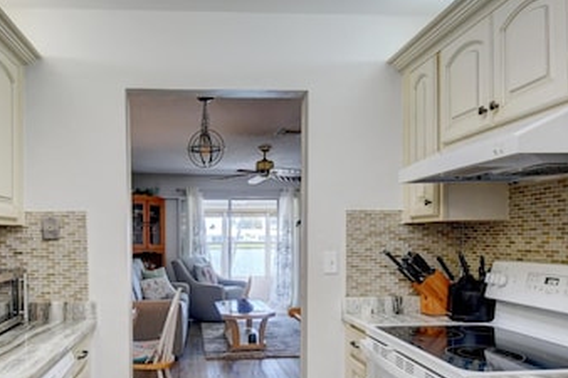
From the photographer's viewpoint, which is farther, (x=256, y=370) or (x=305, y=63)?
(x=256, y=370)

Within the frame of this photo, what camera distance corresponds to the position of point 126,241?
209cm

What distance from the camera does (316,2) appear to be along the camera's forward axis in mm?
2331

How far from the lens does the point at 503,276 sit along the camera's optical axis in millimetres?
2030

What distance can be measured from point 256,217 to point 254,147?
8.67 feet

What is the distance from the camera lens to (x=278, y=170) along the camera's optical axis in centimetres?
687

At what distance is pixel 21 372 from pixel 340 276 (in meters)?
1.55

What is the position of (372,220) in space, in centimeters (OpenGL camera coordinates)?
(43, -18, -236)

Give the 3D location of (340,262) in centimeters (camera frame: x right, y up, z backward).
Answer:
(27, -39, -230)

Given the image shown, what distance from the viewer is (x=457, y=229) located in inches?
97.6

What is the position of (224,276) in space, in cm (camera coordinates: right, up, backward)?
(-107, -154, -753)

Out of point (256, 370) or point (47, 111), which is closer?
point (47, 111)

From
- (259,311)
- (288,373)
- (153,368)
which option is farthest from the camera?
(259,311)

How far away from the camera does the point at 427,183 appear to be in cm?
222

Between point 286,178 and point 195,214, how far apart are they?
70.1 inches

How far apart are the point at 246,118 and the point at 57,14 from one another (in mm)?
2169

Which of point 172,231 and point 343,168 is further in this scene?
point 172,231

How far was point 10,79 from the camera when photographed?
6.33 feet

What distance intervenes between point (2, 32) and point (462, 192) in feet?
6.90

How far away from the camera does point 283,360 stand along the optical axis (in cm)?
438

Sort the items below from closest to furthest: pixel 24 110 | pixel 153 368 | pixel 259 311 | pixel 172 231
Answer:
pixel 24 110, pixel 153 368, pixel 259 311, pixel 172 231

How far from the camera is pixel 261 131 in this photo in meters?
4.69

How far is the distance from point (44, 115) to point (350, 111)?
1.52 m
